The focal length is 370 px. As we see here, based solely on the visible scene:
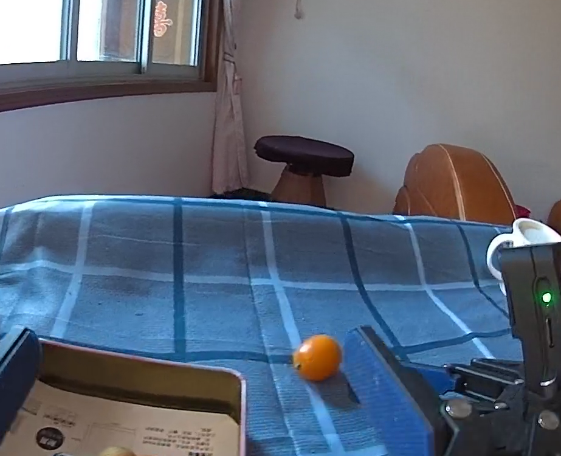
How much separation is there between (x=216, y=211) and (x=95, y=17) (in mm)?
1394

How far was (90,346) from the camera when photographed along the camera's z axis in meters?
0.26

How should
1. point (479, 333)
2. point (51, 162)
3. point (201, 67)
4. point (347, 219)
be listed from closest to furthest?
point (479, 333), point (347, 219), point (51, 162), point (201, 67)

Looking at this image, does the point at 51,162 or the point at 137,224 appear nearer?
the point at 137,224

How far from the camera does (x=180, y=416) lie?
223 millimetres

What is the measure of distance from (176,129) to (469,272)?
71.19 inches

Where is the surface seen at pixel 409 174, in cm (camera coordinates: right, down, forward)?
(77.4, -30.7, 209.7)

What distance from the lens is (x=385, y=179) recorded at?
2525mm

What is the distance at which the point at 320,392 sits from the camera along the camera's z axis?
0.28 meters

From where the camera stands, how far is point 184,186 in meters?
2.21

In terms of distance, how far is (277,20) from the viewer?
91.08 inches

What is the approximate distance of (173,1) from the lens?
181.1 cm

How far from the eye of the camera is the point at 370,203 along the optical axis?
102.75 inches

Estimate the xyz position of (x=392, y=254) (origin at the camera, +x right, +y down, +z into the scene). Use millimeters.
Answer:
(147, 34, 470)

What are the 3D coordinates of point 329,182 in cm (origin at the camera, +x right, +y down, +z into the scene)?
(35.6, -32.0, 262.4)

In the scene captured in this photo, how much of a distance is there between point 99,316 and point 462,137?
254.2 centimetres

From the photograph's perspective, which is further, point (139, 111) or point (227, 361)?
point (139, 111)

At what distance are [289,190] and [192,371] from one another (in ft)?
6.65

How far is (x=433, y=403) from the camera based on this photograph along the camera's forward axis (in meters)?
0.08

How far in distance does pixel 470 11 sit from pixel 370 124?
3.708 ft

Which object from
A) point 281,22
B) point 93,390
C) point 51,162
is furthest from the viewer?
point 281,22

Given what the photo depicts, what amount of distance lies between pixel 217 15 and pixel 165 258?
220.7 centimetres

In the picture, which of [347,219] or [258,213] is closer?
[258,213]
